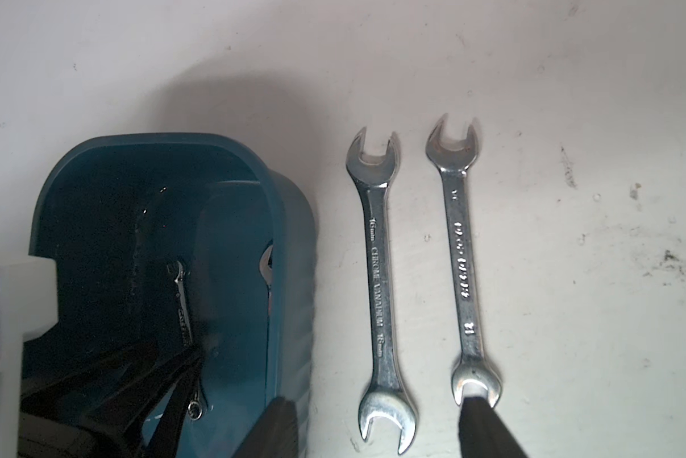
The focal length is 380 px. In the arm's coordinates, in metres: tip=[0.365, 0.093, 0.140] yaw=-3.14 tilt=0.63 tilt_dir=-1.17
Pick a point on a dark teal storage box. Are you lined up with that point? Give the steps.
Dark teal storage box: pixel (294, 239)
Where the gripper would land, going straight down: (436, 321)
Offset right in the image ≈ -0.065 m
Offset up in the image ≈ 0.042 m
Image right, in the arm's axes = (cos(yaw), sin(yaw)) = (cos(-3.14), sin(-3.14)) = (-1.000, -0.002)
Image up, in the arm's axes = (-sin(yaw), cos(yaw)) = (0.002, -1.000)
Move = offset right × image right + offset up × image up = -0.065 × (-1.000, -0.002) + 0.042 × (0.002, -1.000) = (0.065, -0.042) m
Goal = tip + move = (0.365, 0.093) + (0.065, -0.042) = (0.430, 0.051) m
Distance to move = √(0.065² + (-0.042)²) = 0.077 m
Lined up (within 0.02 m)? 0.077 ≥ 0.02, so no
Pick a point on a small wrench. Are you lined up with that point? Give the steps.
Small wrench: pixel (182, 299)
Where the gripper would land, going straight down: (436, 321)
Offset right in the image ≈ -0.172 m
Offset up in the image ≈ 0.004 m
Image right, in the arm's axes = (cos(yaw), sin(yaw)) = (cos(-3.14), sin(-3.14)) = (-1.000, -0.002)
Image up, in the arm's axes = (-sin(yaw), cos(yaw)) = (0.002, -1.000)
Move = offset right × image right + offset up × image up = -0.172 × (-1.000, -0.002) + 0.004 × (0.002, -1.000) = (0.172, -0.004) m
Goal = tip + move = (0.365, 0.093) + (0.172, -0.004) = (0.537, 0.089) m
Distance to move = √(0.172² + (-0.004)²) = 0.172 m
Lined up (within 0.02 m)? 0.172 ≥ 0.02, so no
